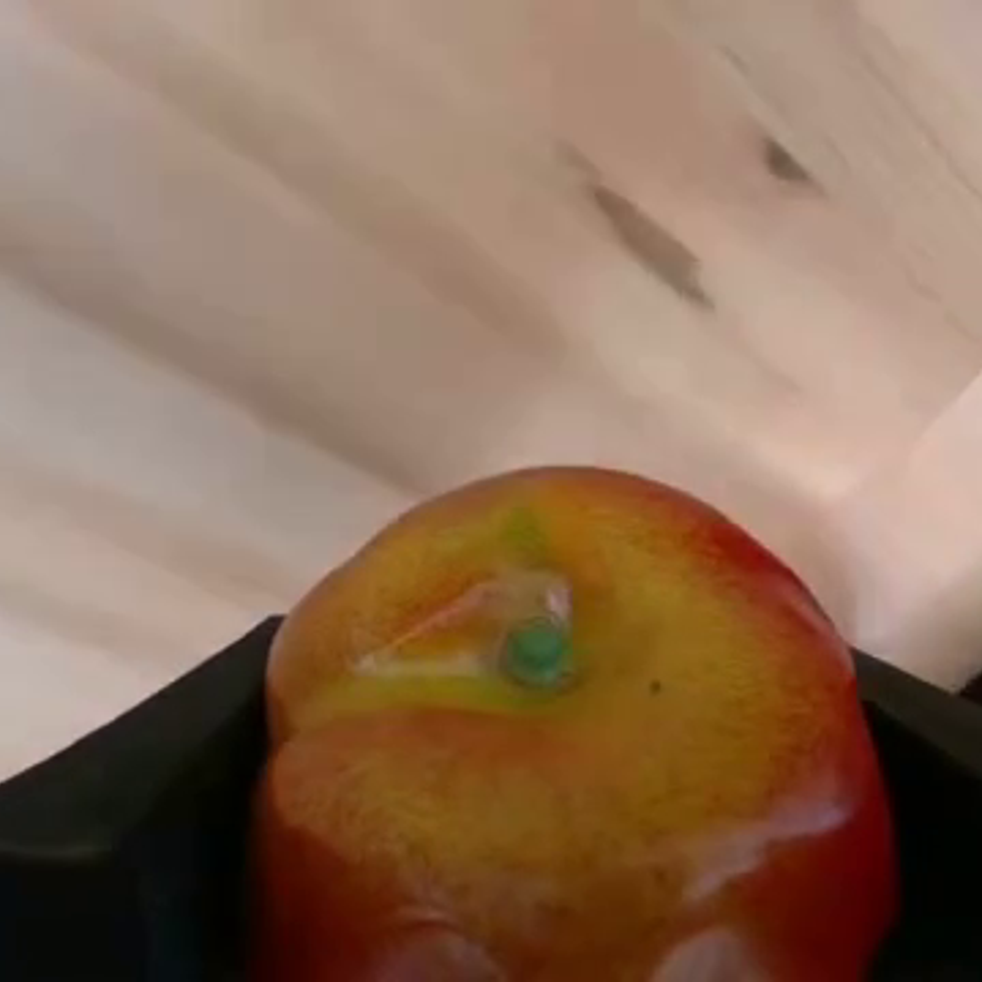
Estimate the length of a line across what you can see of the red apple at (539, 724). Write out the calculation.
Real size ≈ 5.1 cm
Edges: (268, 724), (866, 724)
Size in pixels = 866 - 268 = 598 px
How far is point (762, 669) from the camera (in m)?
0.070
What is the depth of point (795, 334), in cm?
13.1
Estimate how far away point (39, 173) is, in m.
0.100
